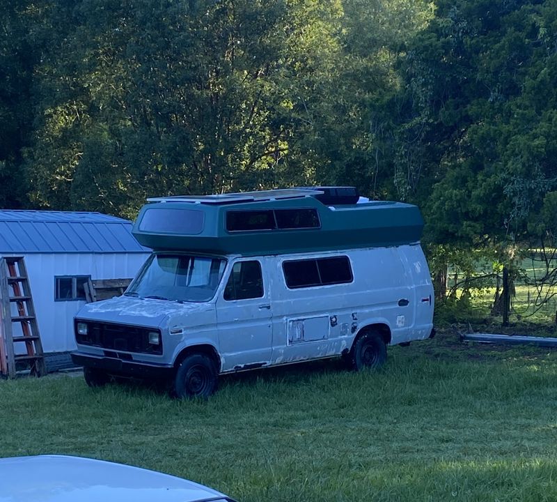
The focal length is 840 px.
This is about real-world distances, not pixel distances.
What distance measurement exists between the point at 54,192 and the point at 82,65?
177 inches

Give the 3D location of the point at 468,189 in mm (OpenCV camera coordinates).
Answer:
(3585, -1164, 15836)

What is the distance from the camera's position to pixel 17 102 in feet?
95.2

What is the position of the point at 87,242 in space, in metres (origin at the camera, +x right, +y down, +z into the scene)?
(-3.91, -0.16, 17.12)

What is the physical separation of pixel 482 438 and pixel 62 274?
1019cm

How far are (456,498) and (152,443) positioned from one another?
3.57 meters

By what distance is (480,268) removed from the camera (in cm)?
2219

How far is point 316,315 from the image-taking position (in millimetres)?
12383

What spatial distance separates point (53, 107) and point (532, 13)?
16.5 metres

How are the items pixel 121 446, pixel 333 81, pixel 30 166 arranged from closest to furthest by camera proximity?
pixel 121 446 → pixel 333 81 → pixel 30 166

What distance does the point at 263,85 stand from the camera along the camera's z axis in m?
24.0

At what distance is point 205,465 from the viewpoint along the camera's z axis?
7.30 m

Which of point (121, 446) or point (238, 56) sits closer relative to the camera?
point (121, 446)

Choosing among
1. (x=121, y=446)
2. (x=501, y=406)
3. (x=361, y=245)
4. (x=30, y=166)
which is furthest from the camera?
(x=30, y=166)

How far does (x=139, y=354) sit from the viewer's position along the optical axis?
10.8 metres

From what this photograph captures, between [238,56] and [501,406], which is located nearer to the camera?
[501,406]

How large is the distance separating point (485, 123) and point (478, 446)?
30.0 ft

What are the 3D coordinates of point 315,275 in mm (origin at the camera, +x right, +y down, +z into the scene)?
(558, 360, 12555)

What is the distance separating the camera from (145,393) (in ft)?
36.3

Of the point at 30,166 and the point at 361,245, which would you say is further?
the point at 30,166

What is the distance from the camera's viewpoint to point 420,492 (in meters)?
6.04

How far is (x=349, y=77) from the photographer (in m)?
22.2

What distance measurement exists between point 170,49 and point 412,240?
12.1 meters
